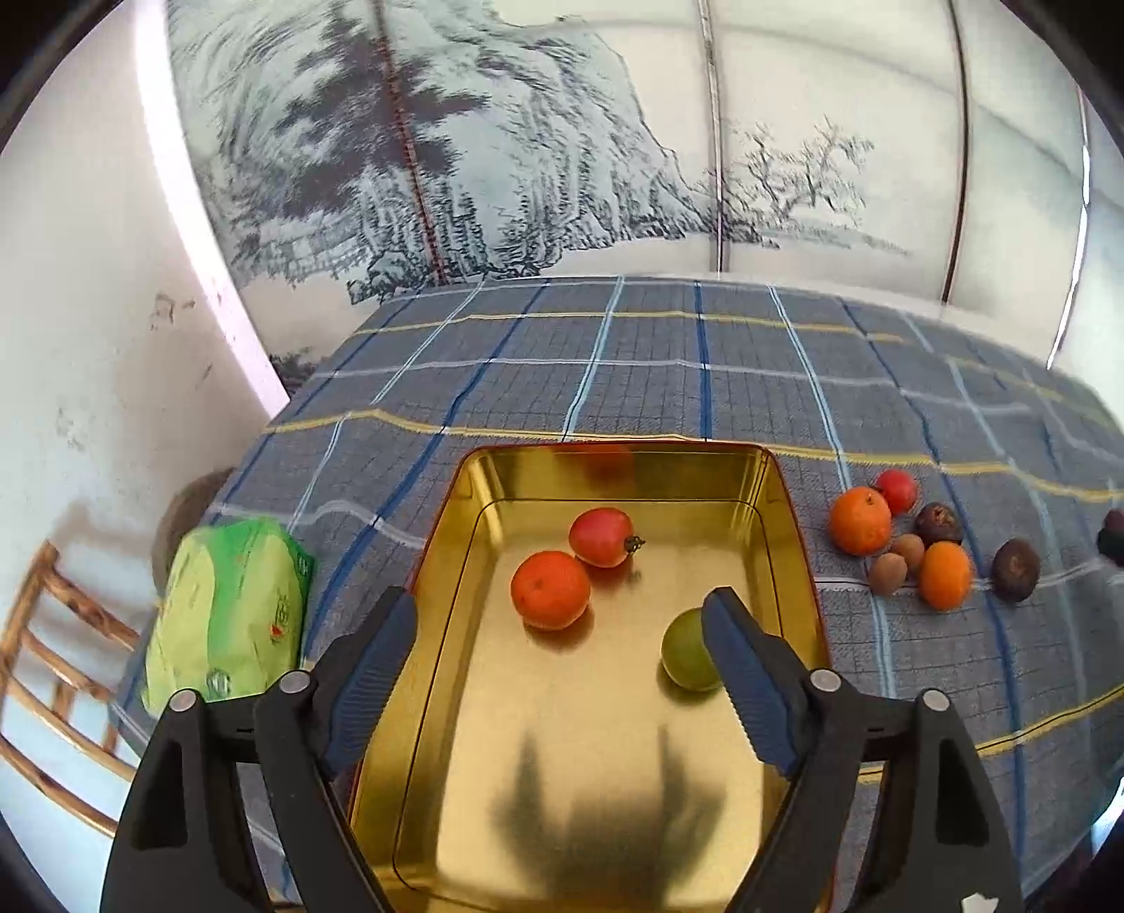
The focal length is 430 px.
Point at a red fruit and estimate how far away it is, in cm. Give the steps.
Location: (603, 537)
Endpoints: (582, 513), (624, 560)
Apparent size = √((624 − 582)² + (560 − 513)²) = 63 px
Physical size ≈ 3.3 cm
Depth = focal length × physical size / apparent size = 430 × 3.3 / 63 = 22.5 cm
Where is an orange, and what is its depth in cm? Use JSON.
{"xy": [860, 527], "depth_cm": 19.9}
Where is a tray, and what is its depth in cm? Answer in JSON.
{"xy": [532, 772], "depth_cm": 16.2}
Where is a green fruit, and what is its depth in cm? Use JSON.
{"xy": [685, 657], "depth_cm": 16.6}
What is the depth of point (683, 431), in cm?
30.7
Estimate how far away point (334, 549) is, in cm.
23.7
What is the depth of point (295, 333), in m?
0.79
